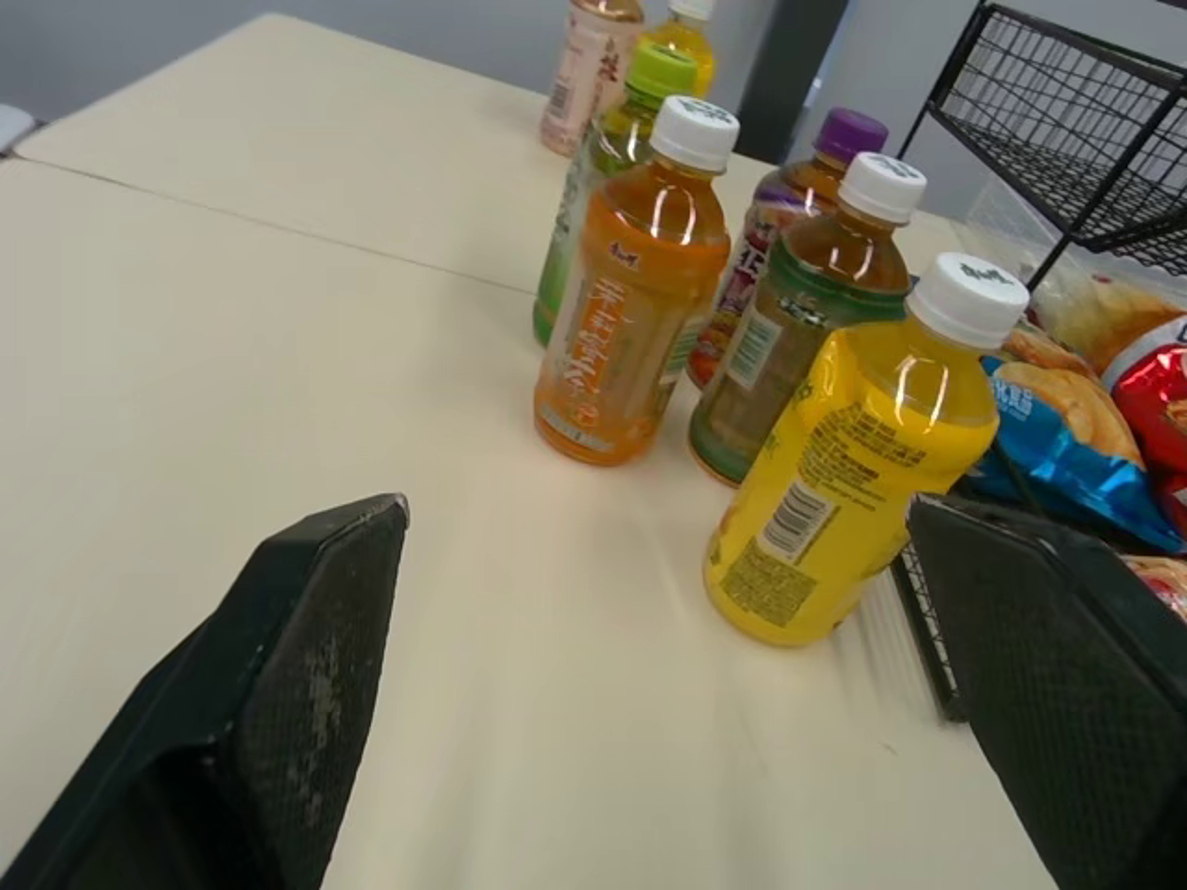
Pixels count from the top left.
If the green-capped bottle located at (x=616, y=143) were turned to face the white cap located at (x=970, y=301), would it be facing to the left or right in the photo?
Right.
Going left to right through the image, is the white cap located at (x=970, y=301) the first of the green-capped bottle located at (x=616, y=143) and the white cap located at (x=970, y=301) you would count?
No.
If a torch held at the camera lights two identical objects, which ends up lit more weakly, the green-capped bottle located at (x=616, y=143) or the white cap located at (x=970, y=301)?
The green-capped bottle.
